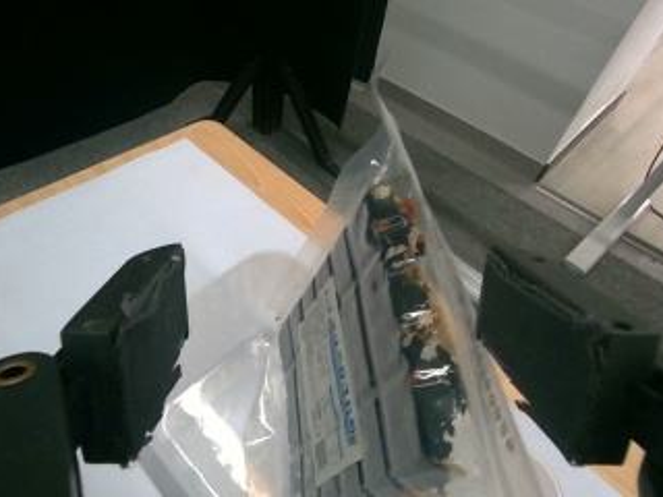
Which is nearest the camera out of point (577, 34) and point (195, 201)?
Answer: point (195, 201)
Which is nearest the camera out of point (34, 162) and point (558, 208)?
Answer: point (34, 162)
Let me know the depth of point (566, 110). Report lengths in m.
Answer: 1.47
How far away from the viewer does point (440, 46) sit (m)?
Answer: 1.63
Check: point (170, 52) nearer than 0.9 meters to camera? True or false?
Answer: false
